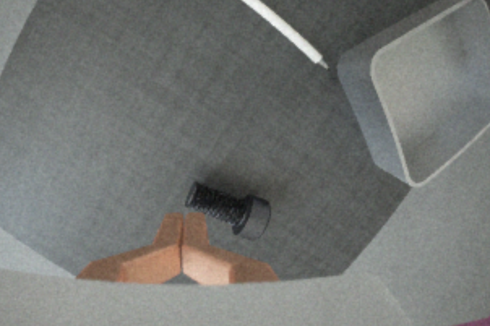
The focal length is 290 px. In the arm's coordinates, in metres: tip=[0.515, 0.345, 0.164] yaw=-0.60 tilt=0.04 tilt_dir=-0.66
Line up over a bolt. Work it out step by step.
Bolt: pixel (231, 210)
Spot straight below the gripper: (188, 166)
Error right in the image ~ 0.027 m
Error up in the image ~ -0.024 m
Image right, in the arm's axes = (cos(yaw), sin(yaw)) = (cos(-0.60), sin(-0.60)) = (0.825, -0.565)
Image up, in the arm's axes = (-sin(yaw), cos(yaw)) = (0.565, 0.825)
Move = error right * image right + error up * image up = 0.027 * (0.825, -0.565) + (-0.024) * (0.565, 0.825) = (0.009, -0.035) m
Goal = tip + move = (0.515, 0.345) + (0.009, -0.035) = (0.524, 0.310) m
Distance to move = sqrt(0.009**2 + (-0.035)**2) = 0.036 m
Already lined up (within 0.02 m)? 0.036 >= 0.02, so no
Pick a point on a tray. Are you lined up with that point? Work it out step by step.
Tray: pixel (427, 86)
Spot straight below the gripper: (188, 166)
Error right in the image ~ 0.197 m
Error up in the image ~ 0.067 m
Image right, in the arm's axes = (cos(yaw), sin(yaw)) = (cos(-0.60), sin(-0.60)) = (0.825, -0.565)
Image up, in the arm's axes = (-sin(yaw), cos(yaw)) = (0.565, 0.825)
Move = error right * image right + error up * image up = 0.197 * (0.825, -0.565) + 0.067 * (0.565, 0.825) = (0.200, -0.056) m
Goal = tip + move = (0.515, 0.345) + (0.200, -0.056) = (0.715, 0.289) m
Distance to move = sqrt(0.200**2 + (-0.056)**2) = 0.208 m
Lined up (within 0.02 m)? 0.208 >= 0.02, so no
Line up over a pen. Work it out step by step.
Pen: pixel (249, 0)
Spot straight below the gripper: (188, 166)
Error right in the image ~ 0.041 m
Error up in the image ~ 0.114 m
Image right, in the arm's axes = (cos(yaw), sin(yaw)) = (cos(-0.60), sin(-0.60)) = (0.825, -0.565)
Image up, in the arm's axes = (-sin(yaw), cos(yaw)) = (0.565, 0.825)
Move = error right * image right + error up * image up = 0.041 * (0.825, -0.565) + 0.114 * (0.565, 0.825) = (0.098, 0.071) m
Goal = tip + move = (0.515, 0.345) + (0.098, 0.071) = (0.613, 0.416) m
Distance to move = sqrt(0.098**2 + 0.071**2) = 0.121 m
Already lined up (within 0.02 m)? 0.121 >= 0.02, so no
